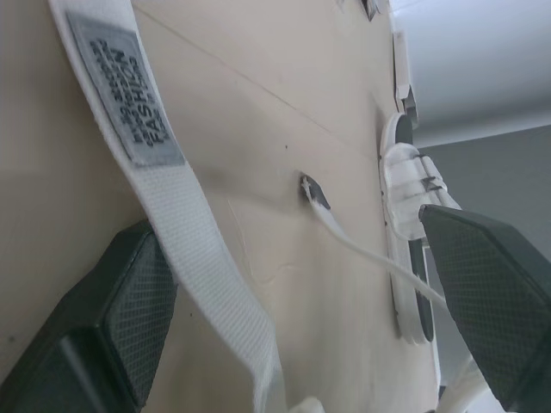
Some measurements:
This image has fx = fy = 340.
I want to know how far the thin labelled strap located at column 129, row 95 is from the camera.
7.6 cm
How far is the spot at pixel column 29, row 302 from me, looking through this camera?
6.5 cm
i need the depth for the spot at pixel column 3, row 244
6.4 cm
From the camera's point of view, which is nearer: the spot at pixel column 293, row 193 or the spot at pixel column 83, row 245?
The spot at pixel column 83, row 245
